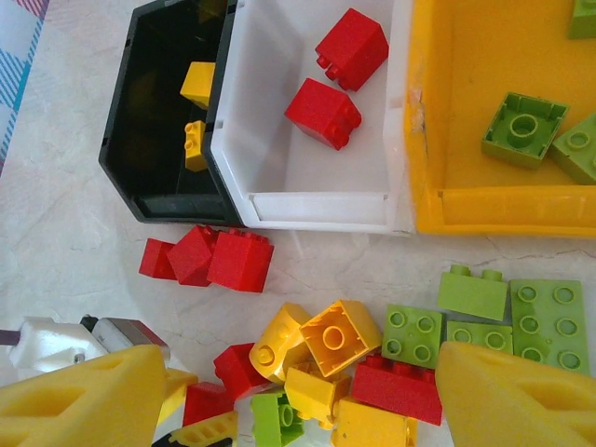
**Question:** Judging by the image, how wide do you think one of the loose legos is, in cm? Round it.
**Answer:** 4 cm.

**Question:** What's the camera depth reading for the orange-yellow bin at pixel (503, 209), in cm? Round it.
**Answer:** 18 cm.

